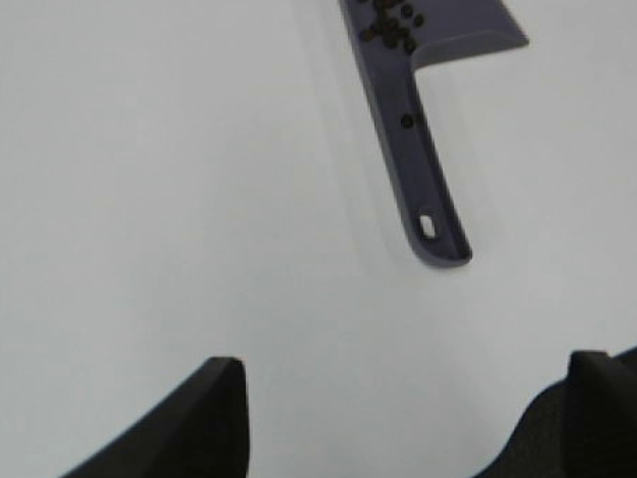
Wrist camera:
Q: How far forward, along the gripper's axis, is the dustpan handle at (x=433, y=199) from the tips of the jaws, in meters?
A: 0.248
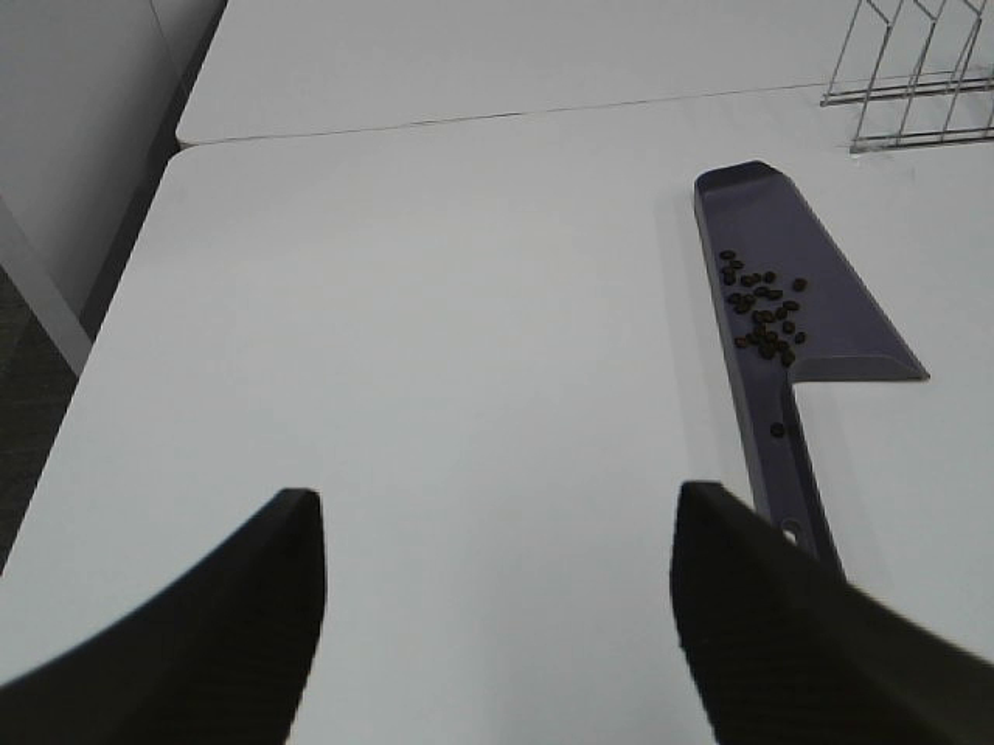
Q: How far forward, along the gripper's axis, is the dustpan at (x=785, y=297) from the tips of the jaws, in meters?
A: 0.340
